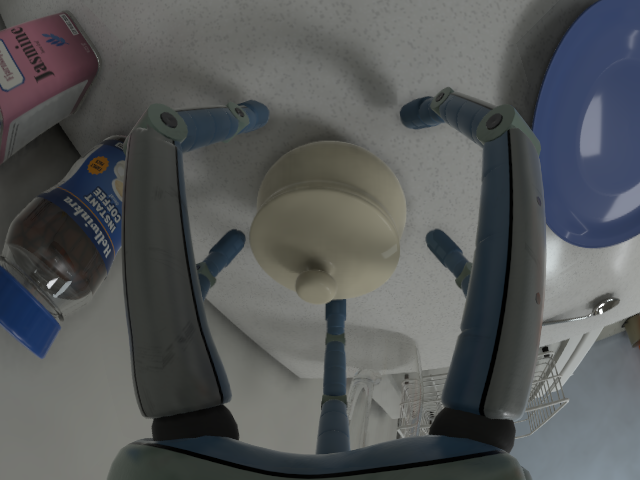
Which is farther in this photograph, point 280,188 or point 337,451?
point 280,188

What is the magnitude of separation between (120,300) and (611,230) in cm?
44.8

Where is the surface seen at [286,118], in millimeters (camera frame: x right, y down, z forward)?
(-21, -75, 169)

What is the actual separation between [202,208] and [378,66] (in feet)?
0.574

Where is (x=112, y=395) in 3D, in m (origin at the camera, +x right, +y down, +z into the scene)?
(-0.188, 0.141, 0.189)

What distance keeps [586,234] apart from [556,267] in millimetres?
59

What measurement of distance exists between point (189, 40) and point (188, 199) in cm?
13.0

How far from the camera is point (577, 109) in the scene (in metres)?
0.116

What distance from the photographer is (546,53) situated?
0.107 metres

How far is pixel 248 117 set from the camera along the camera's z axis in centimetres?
11.5

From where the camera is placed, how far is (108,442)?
165mm

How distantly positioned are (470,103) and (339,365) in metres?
0.152

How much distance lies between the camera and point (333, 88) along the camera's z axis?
152 mm

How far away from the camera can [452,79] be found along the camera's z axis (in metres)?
0.135

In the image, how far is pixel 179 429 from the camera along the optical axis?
3.2 cm

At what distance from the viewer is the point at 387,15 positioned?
0.386ft

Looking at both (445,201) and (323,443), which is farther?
(445,201)

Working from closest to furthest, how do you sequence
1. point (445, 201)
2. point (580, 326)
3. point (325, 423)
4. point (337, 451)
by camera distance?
point (337, 451) → point (325, 423) → point (445, 201) → point (580, 326)

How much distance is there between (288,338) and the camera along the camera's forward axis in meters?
0.365

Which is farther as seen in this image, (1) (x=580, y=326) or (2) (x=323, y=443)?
(1) (x=580, y=326)

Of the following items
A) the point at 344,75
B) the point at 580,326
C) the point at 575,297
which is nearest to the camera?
the point at 344,75

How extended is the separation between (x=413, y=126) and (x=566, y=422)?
3.135 metres

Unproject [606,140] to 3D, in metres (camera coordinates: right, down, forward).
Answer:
(0.197, -0.069, 0.122)
